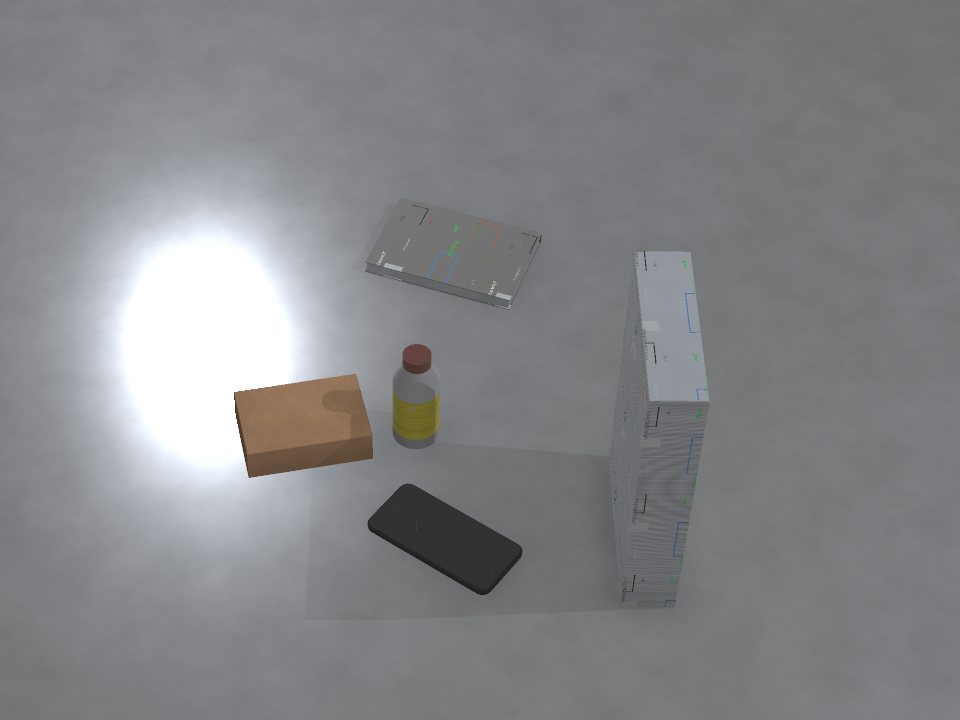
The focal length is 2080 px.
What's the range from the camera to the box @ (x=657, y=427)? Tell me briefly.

I'd say 1.86 meters.

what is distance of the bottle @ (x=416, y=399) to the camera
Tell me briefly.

Its depth is about 2.13 meters.

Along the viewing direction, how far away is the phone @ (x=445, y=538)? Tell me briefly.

That's 2.10 meters.

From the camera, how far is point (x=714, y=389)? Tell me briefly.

Looks like 2.26 meters.

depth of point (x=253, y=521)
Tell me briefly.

Estimated at 2.12 meters.

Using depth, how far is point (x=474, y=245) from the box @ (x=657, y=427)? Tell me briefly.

Just about 0.58 meters.

